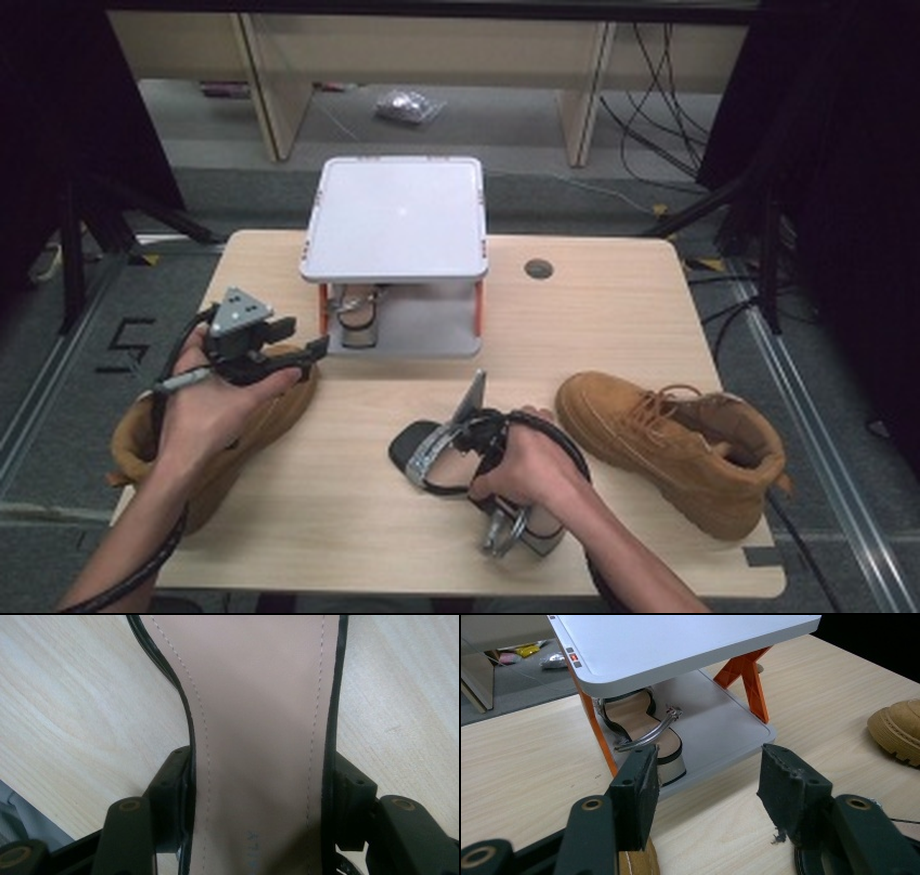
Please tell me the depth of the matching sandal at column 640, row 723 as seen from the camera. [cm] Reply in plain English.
The distance between the lens and the matching sandal at column 640, row 723 is 31 cm.

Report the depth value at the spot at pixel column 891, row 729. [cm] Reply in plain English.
Relative to the camera, the spot at pixel column 891, row 729 sits at a depth of 31 cm.

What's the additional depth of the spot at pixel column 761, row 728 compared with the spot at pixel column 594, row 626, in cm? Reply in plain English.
Taking the spot at pixel column 594, row 626 as the reference, the spot at pixel column 761, row 728 is farther away by 14 cm.

